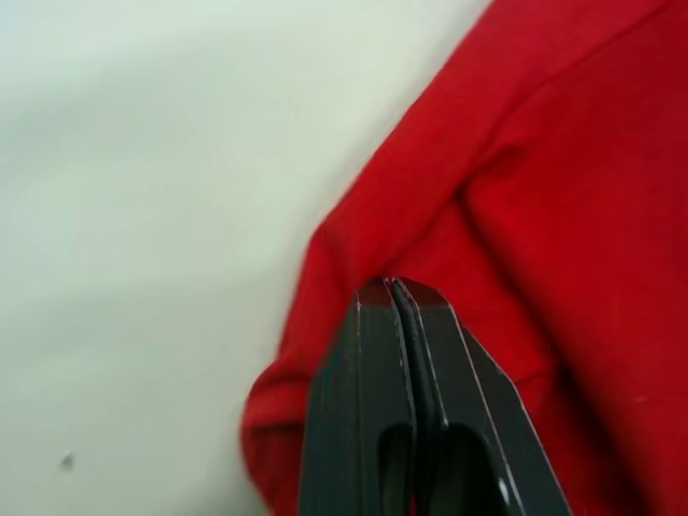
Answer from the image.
- pixel (251, 403) z-depth: 3 in
- sensor-to-pixel (504, 119) distance: 4 in
- pixel (420, 175) depth value: 4 in
